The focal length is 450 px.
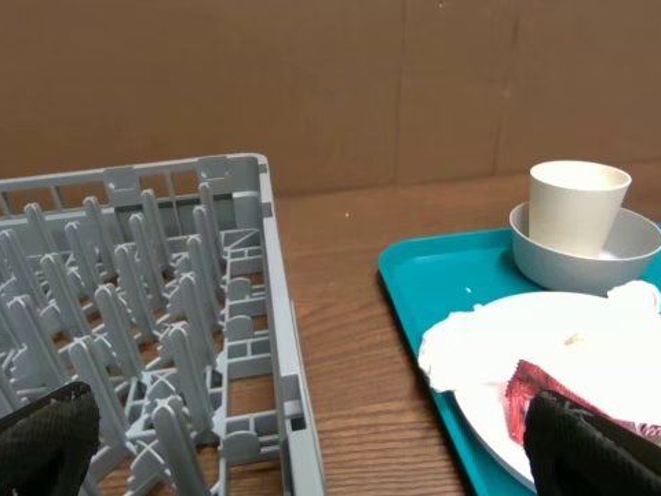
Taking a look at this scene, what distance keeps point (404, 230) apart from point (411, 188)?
0.13m

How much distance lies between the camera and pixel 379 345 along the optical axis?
1.159 feet

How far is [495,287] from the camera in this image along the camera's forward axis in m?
0.41

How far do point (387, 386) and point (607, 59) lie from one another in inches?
21.20

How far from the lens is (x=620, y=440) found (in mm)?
72

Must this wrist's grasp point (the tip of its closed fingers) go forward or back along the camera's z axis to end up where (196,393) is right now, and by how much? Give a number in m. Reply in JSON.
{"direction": "forward", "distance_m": 0.159}

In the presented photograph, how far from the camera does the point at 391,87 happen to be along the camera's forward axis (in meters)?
0.57

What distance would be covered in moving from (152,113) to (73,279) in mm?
234

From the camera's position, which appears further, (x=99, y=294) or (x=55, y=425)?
(x=99, y=294)

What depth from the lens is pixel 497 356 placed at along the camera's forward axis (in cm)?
29.4

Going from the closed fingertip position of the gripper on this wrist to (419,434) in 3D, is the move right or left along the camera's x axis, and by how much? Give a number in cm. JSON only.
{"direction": "right", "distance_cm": 6.0}

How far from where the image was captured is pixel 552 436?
8.7 centimetres

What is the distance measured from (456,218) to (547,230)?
151mm

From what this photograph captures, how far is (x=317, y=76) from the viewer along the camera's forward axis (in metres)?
0.55

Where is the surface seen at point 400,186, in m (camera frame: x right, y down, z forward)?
(0.097, -0.086, 0.630)

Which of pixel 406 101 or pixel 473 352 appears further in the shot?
pixel 406 101

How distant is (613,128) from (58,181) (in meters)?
0.71

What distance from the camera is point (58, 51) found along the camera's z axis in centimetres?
49.3

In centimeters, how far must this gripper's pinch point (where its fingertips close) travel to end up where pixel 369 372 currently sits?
24.3

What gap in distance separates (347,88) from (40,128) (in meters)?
0.38

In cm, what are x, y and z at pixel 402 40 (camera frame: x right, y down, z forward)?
(8.6, -24.8, 53.8)

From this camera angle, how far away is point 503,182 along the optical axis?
620 mm

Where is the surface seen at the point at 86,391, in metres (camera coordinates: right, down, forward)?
(-0.050, 0.029, 0.089)

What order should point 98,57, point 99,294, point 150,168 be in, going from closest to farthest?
point 99,294, point 150,168, point 98,57

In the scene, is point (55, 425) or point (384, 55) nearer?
point (55, 425)

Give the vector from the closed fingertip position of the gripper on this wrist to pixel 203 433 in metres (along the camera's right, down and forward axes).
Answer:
(-0.072, 0.078, 0.170)

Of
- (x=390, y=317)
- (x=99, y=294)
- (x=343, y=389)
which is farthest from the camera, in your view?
(x=390, y=317)
